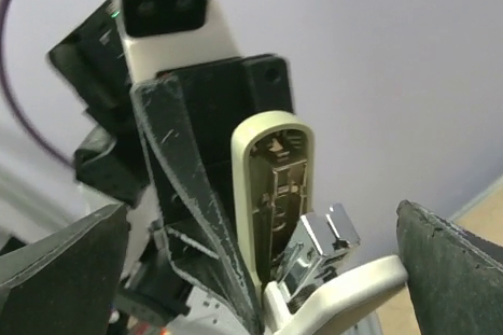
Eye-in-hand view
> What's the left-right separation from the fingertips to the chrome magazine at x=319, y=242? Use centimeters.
It's 1.9 centimetres to the right.
